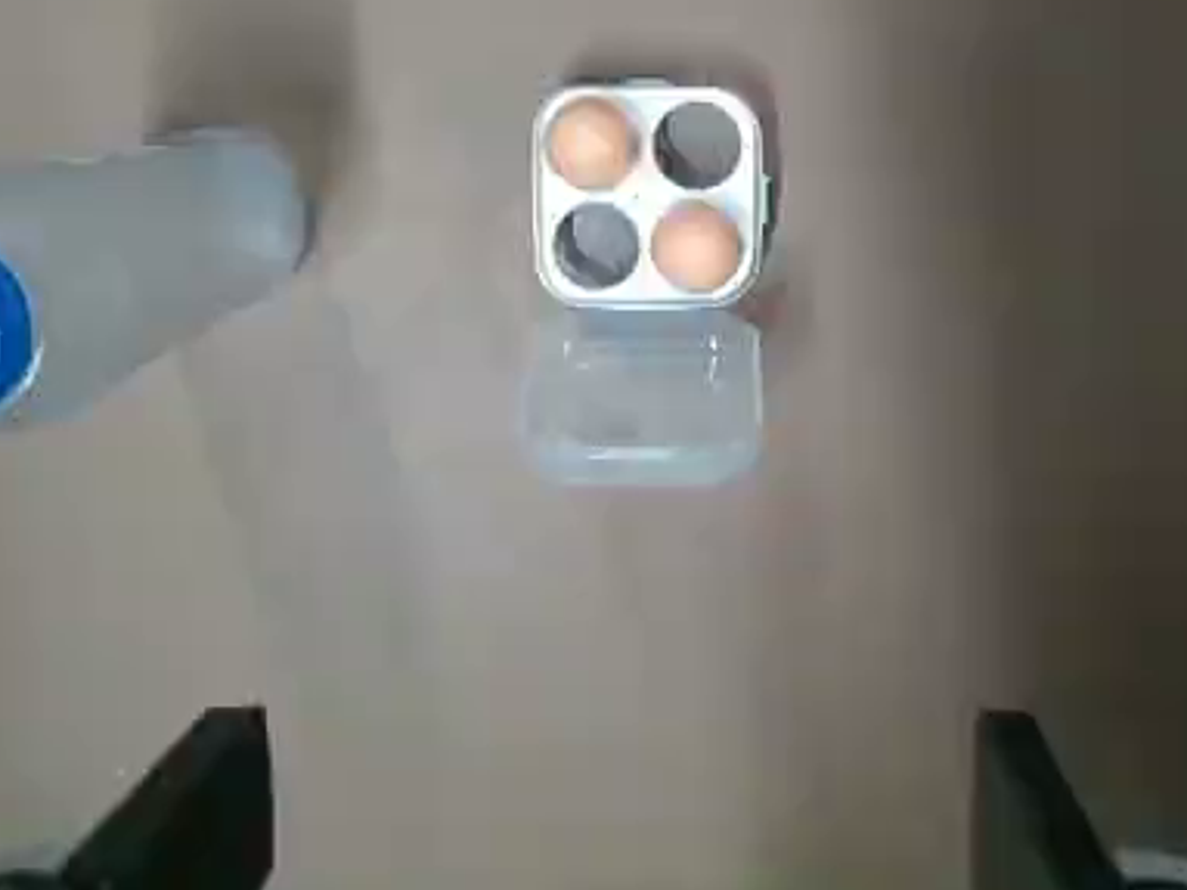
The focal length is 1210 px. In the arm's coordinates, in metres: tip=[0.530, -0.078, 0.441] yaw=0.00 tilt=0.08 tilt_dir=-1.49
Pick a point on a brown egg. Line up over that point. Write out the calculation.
Brown egg: pixel (698, 246)
Spot straight below the gripper: (683, 271)
Gap right in the picture ~ 0.007 m
Gap up in the picture ~ 0.011 m
Picture right, in the arm's axes = (cos(yaw), sin(yaw)) = (cos(0.00), sin(0.00)) = (1.000, 0.000)
Picture up, in the arm's axes = (-sin(yaw), cos(yaw)) = (0.000, 1.000)
Move = gap right * picture right + gap up * picture up = 0.007 * (1.000, 0.000) + 0.011 * (0.000, 1.000) = (0.007, 0.011) m
Goal = tip + move = (0.530, -0.078) + (0.007, 0.011) = (0.537, -0.067) m
Distance to move = sqrt(0.007**2 + 0.011**2) = 0.013 m
Already lined up (within 0.02 m)? 0.013 < 0.02, so yes
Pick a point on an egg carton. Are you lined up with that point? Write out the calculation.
Egg carton: pixel (596, 231)
Spot straight below the gripper: (683, 271)
Gap right in the picture ~ -0.041 m
Gap up in the picture ~ 0.016 m
Picture right, in the arm's axes = (cos(yaw), sin(yaw)) = (cos(0.00), sin(0.00)) = (1.000, 0.000)
Picture up, in the arm's axes = (-sin(yaw), cos(yaw)) = (0.000, 1.000)
Move = gap right * picture right + gap up * picture up = -0.041 * (1.000, 0.000) + 0.016 * (0.000, 1.000) = (-0.041, 0.016) m
Goal = tip + move = (0.530, -0.078) + (-0.041, 0.016) = (0.489, -0.062) m
Distance to move = sqrt((-0.041)**2 + 0.016**2) = 0.044 m
Lined up (within 0.02 m)? 0.044 >= 0.02, so no
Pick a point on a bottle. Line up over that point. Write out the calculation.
Bottle: pixel (1, 293)
Spot straight below the gripper: (683, 271)
Gap right in the picture ~ -0.202 m
Gap up in the picture ~ 0.024 m
Picture right, in the arm's axes = (cos(yaw), sin(yaw)) = (cos(0.00), sin(0.00)) = (1.000, 0.000)
Picture up, in the arm's axes = (-sin(yaw), cos(yaw)) = (0.000, 1.000)
Move = gap right * picture right + gap up * picture up = -0.202 * (1.000, 0.000) + 0.024 * (0.000, 1.000) = (-0.202, 0.024) m
Goal = tip + move = (0.530, -0.078) + (-0.202, 0.024) = (0.328, -0.054) m
Distance to move = sqrt((-0.202)**2 + 0.024**2) = 0.203 m
Already lined up (within 0.02 m)? 0.203 >= 0.02, so no
